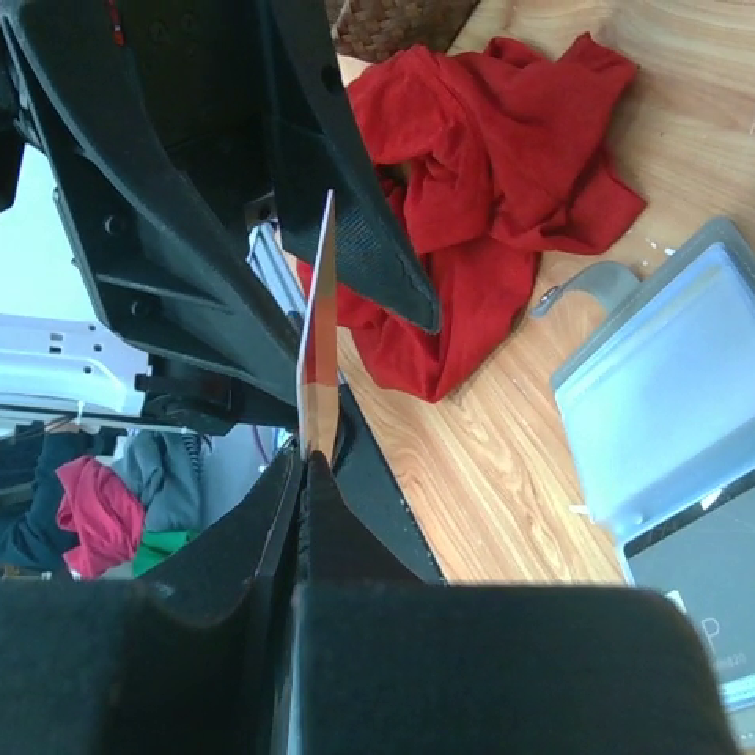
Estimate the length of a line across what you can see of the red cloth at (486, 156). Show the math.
Real size ≈ 15.8 cm
Edge pixels: (483, 53), (494, 348)
Apparent size = √((494 − 483)² + (348 − 53)²) = 295 px
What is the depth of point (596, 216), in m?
0.299
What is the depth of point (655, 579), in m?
0.241
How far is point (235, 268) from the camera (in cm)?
17.7
